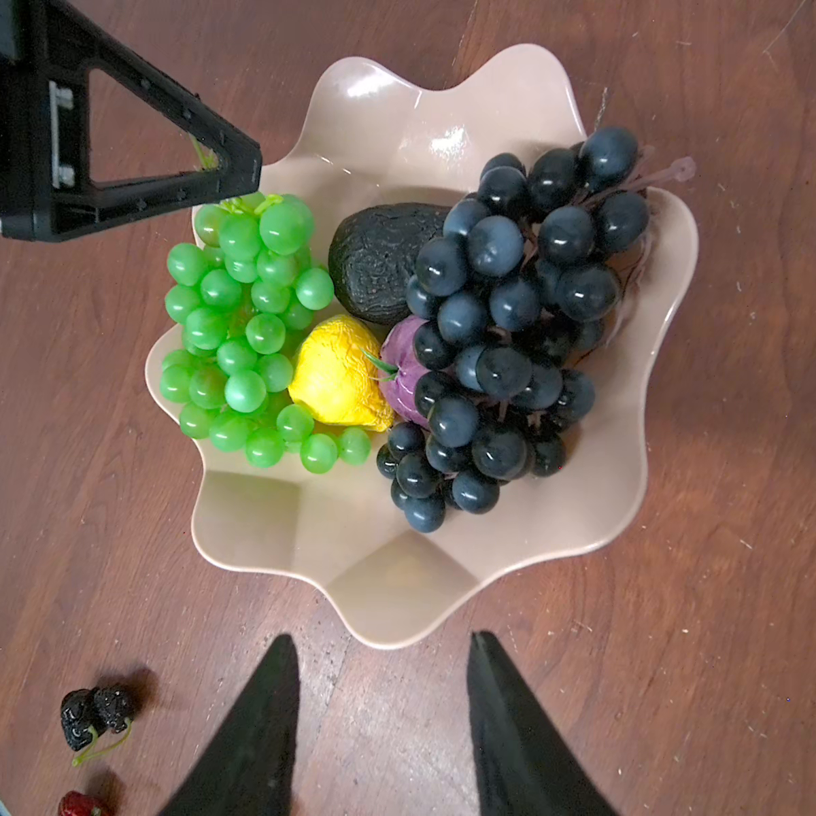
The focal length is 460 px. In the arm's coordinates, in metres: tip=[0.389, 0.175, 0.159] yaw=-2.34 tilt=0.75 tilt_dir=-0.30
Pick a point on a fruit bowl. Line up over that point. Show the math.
Fruit bowl: at (393, 143)
Where the gripper would land: (473, 577)
Gap right in the image ≈ -0.037 m
Gap up in the image ≈ 0.204 m
Image right, in the arm's axes = (cos(yaw), sin(yaw)) = (cos(-2.34), sin(-2.34)) = (-0.696, -0.718)
Image up, in the arm's axes = (-sin(yaw), cos(yaw)) = (0.718, -0.696)
Move = gap right · image right + gap up · image up = -0.037 · (-0.696, -0.718) + 0.204 · (0.718, -0.696) = (0.172, -0.115) m
Goal = tip + move = (0.389, 0.175) + (0.172, -0.115) = (0.561, 0.060) m
Length of the move = √(0.172² + (-0.115)²) = 0.207 m
Lined up already (within 0.02 m)? 0.207 ≥ 0.02, so no
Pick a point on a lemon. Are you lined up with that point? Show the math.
Lemon: at (334, 383)
Where the gripper would land: (473, 577)
Gap right in the image ≈ -0.065 m
Gap up in the image ≈ 0.080 m
Image right, in the arm's axes = (cos(yaw), sin(yaw)) = (cos(-2.34), sin(-2.34)) = (-0.696, -0.718)
Image up, in the arm's axes = (-sin(yaw), cos(yaw)) = (0.718, -0.696)
Move = gap right · image right + gap up · image up = -0.065 · (-0.696, -0.718) + 0.080 · (0.718, -0.696) = (0.103, -0.009) m
Goal = tip + move = (0.389, 0.175) + (0.103, -0.009) = (0.492, 0.166) m
Length of the move = √(0.103² + (-0.009)²) = 0.103 m
Lined up (within 0.02 m)? 0.103 ≥ 0.02, so no
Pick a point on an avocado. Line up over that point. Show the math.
Avocado: at (379, 239)
Where the gripper would land: (473, 577)
Gap right in the image ≈ -0.037 m
Gap up in the image ≈ 0.141 m
Image right, in the arm's axes = (cos(yaw), sin(yaw)) = (cos(-2.34), sin(-2.34)) = (-0.696, -0.718)
Image up, in the arm's axes = (-sin(yaw), cos(yaw)) = (0.718, -0.696)
Move = gap right · image right + gap up · image up = -0.037 · (-0.696, -0.718) + 0.141 · (0.718, -0.696) = (0.127, -0.072) m
Goal = tip + move = (0.389, 0.175) + (0.127, -0.072) = (0.516, 0.103) m
Length of the move = √(0.127² + (-0.072)²) = 0.146 m
Lined up already (within 0.02 m)? 0.146 ≥ 0.02, so no
